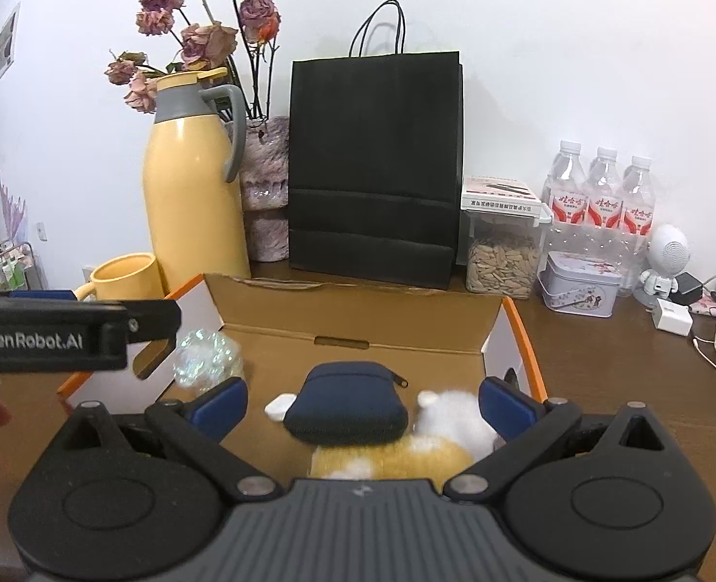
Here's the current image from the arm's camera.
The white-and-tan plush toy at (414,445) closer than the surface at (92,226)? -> yes
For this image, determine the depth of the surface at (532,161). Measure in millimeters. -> roughly 494 mm
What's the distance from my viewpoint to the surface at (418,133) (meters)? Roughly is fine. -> roughly 0.43 m
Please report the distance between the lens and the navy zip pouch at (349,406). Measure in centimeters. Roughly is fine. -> roughly 20 cm
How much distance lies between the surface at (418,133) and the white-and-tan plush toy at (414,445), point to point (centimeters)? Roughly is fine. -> roughly 38 cm
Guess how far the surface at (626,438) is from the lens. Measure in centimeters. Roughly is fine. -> roughly 7 cm
